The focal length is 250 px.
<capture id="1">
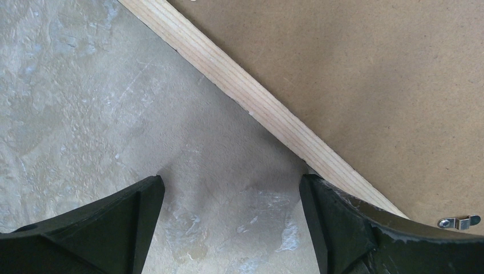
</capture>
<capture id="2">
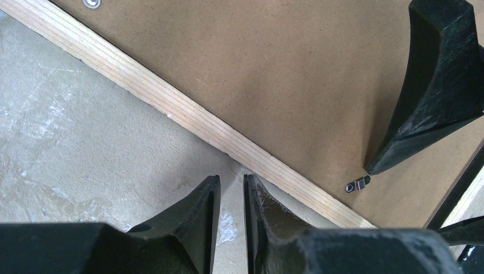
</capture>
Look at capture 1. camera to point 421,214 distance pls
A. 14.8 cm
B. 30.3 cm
A.
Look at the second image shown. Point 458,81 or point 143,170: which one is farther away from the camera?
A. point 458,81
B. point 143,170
B.
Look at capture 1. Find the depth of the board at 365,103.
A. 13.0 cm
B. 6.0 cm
A.
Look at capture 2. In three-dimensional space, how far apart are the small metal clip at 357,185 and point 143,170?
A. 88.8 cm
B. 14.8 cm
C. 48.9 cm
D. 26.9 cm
B.
